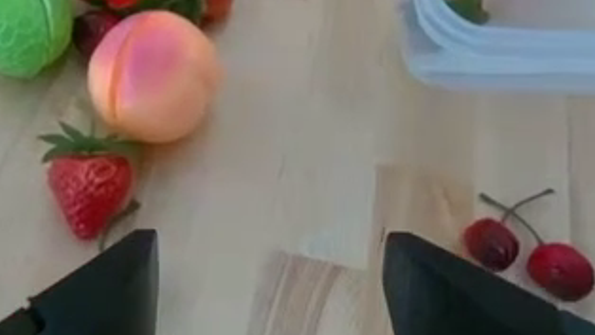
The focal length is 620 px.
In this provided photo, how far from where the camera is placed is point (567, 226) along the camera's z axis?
11.26 inches

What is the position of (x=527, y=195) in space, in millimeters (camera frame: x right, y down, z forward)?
(101, 12, 288)

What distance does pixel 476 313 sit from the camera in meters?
0.079

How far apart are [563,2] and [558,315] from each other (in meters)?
0.297

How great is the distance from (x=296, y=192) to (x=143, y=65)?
0.085 m

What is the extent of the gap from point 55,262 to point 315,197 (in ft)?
0.364

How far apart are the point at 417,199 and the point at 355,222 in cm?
3.1

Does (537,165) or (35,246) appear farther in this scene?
(537,165)

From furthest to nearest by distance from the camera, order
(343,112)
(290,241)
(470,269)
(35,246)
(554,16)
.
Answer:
(554,16), (343,112), (290,241), (35,246), (470,269)

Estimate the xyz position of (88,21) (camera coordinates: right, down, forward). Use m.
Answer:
(-0.091, -0.064, 0.257)

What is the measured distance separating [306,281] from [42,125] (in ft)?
0.428

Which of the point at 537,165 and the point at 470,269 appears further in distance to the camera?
the point at 537,165

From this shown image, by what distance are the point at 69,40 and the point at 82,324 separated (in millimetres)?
210

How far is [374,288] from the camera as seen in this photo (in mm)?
257

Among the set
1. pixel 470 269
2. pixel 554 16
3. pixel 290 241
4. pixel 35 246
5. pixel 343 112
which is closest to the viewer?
pixel 470 269

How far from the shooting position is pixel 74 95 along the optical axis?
26.3 centimetres

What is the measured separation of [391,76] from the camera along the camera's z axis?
0.299 metres

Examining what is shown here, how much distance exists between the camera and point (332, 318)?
0.818ft

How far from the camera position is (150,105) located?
0.765 ft

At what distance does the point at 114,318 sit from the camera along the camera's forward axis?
0.242 feet

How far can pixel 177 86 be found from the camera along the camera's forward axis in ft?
0.770

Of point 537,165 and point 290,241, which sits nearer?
point 290,241

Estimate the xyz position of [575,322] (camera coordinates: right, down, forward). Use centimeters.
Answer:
(3.2, 1.8, 7.7)
